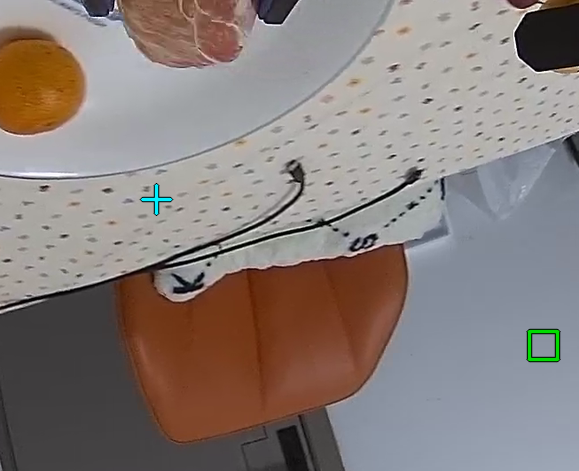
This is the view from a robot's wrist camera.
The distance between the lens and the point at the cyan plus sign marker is 18.0 inches.
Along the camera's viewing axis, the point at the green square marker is 72.5 inches out.
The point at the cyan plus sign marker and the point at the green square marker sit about 65.5 inches from each other.
